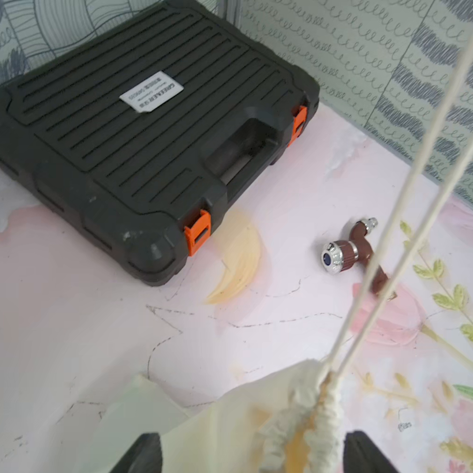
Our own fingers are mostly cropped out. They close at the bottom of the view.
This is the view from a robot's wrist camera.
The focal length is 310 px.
- approach-axis distance from fingertips to the orange latch at (197, 233): 10.5 in
- TCP lateral offset to the orange latch at (197, 233): left: 2.4 in
